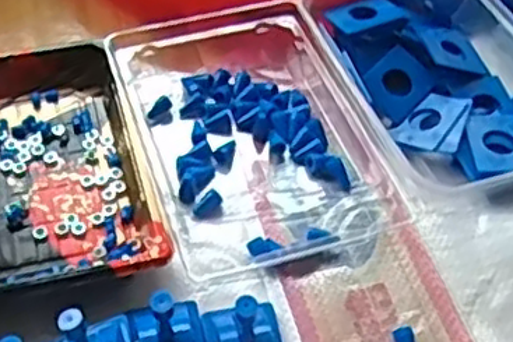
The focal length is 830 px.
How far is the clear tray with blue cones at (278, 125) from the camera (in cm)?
45.1
